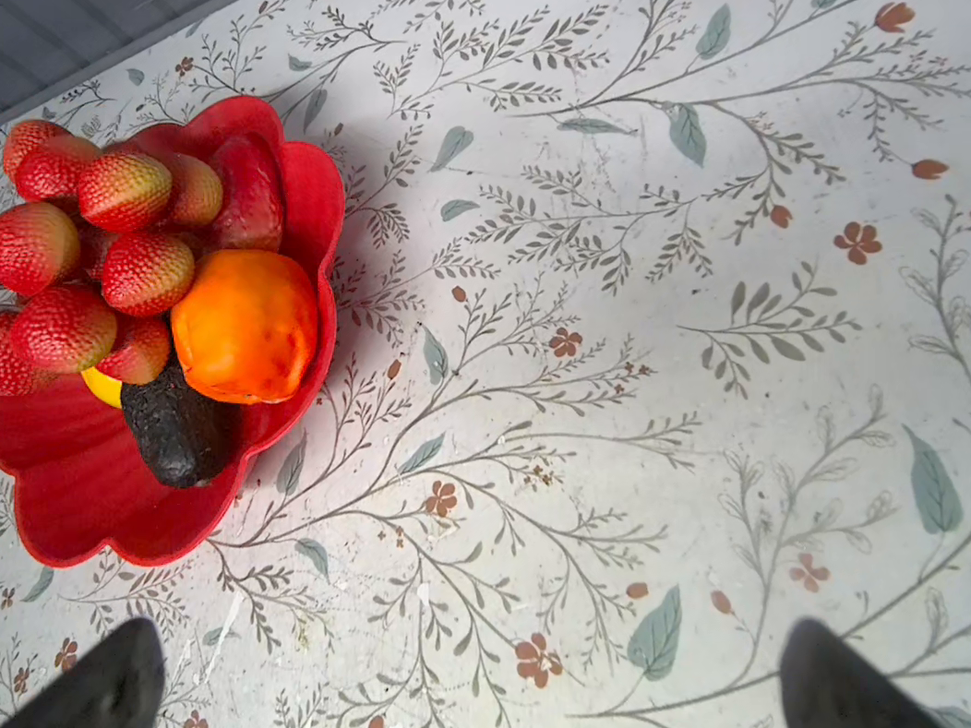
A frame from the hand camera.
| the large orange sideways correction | 11.6 centimeters left |
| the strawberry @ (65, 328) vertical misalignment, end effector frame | 3.8 centimeters down |
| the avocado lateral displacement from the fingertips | 15.1 centimeters left |
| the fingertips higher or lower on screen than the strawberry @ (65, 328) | lower |
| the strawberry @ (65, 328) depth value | 26.4 centimeters |
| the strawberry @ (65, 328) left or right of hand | left |
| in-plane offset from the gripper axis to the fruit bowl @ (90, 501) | 21.7 centimeters left, then 15.4 centimeters down |
